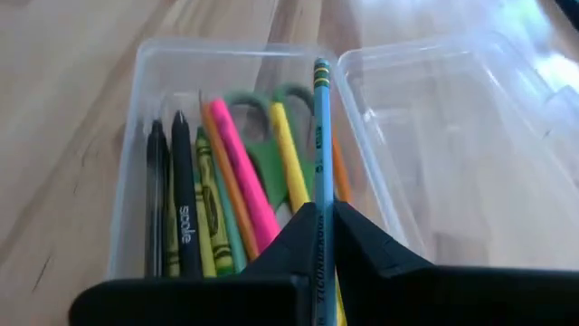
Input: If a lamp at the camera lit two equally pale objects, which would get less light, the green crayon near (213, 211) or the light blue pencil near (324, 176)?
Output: The green crayon
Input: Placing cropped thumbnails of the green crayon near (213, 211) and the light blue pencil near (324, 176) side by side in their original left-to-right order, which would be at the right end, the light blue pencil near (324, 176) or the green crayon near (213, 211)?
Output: The light blue pencil
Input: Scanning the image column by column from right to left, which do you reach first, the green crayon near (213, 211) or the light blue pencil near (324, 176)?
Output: The light blue pencil
